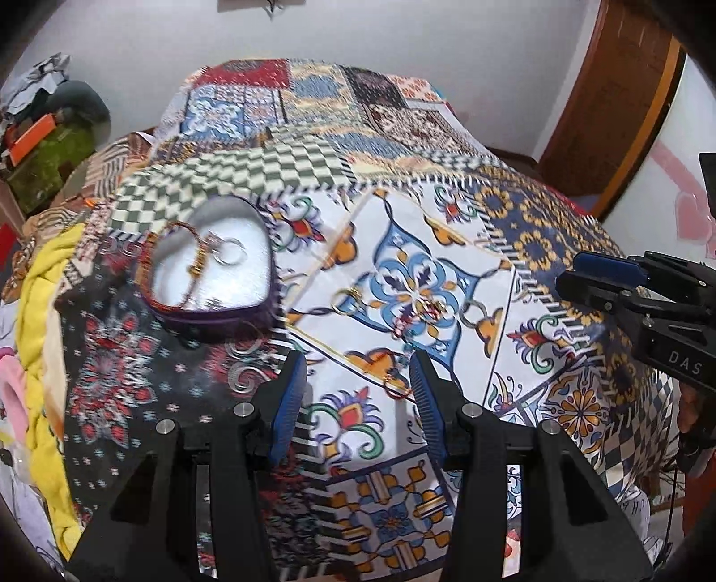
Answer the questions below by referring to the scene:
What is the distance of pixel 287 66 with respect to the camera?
539mm

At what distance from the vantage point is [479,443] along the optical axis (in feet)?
0.200

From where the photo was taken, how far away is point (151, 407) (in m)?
0.116

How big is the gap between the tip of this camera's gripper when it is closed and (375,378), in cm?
3.6

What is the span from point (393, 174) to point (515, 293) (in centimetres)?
15.6

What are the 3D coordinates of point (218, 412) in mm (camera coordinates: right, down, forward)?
(-79, 70, 129)

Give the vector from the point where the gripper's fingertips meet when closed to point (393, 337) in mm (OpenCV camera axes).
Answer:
(22, -3, 47)

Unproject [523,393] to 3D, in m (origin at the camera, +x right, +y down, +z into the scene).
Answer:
(0.110, 0.070, 0.150)

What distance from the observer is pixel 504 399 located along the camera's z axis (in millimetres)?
153

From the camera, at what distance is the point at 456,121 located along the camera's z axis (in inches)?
23.48

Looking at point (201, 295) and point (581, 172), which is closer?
point (201, 295)

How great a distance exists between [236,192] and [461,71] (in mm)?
1706

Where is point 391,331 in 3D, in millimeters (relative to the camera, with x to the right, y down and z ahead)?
(21, 29, 179)

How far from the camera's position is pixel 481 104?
1392mm

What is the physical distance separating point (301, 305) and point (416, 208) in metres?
0.126

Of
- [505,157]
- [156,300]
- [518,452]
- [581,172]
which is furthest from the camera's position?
[505,157]

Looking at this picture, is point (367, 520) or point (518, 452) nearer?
point (518, 452)

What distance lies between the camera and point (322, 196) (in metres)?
0.210

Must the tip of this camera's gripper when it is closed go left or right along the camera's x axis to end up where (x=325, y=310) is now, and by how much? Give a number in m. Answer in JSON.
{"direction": "left", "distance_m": 0.022}

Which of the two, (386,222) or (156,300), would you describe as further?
(386,222)

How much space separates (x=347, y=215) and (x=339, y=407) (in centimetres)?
13.7

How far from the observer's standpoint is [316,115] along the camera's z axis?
0.473 m

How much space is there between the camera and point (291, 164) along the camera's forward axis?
9.13 inches

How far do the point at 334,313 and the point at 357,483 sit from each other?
10.7cm

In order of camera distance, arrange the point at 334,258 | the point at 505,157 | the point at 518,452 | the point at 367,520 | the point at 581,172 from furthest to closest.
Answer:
the point at 505,157 → the point at 581,172 → the point at 334,258 → the point at 367,520 → the point at 518,452

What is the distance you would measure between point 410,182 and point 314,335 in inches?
6.44

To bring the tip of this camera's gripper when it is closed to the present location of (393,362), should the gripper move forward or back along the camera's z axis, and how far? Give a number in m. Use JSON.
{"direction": "forward", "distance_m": 0.036}
